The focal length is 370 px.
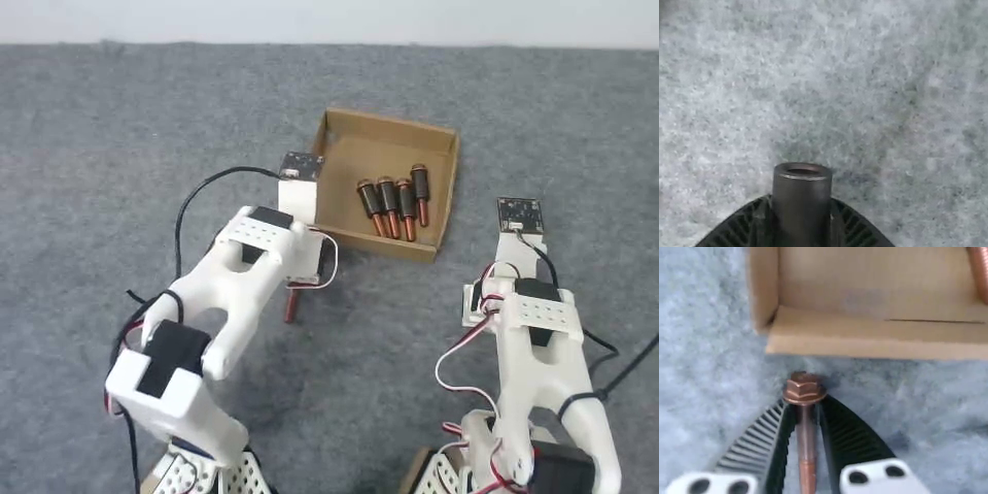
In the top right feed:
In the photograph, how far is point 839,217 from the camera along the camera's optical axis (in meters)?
0.11

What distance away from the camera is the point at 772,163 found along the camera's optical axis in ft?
0.42

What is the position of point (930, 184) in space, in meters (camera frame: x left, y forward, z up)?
(-0.038, 0.131, -0.021)

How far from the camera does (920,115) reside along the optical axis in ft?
0.42

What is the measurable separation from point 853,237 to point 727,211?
0.05 metres

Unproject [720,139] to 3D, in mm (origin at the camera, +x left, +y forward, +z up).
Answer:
(36, 129, -6)

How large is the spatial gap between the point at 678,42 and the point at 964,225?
118 millimetres

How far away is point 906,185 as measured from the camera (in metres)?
0.13

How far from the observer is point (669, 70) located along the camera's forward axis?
0.13 metres

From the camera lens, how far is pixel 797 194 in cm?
11.0

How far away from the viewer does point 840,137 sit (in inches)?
5.06

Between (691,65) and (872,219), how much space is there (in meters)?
0.08

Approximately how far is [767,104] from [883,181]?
49 millimetres

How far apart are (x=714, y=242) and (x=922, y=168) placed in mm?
74

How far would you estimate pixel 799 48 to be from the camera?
125mm

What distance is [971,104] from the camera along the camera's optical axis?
12.7cm

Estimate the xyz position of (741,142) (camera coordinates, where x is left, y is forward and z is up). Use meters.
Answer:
(0.029, 0.129, -0.007)
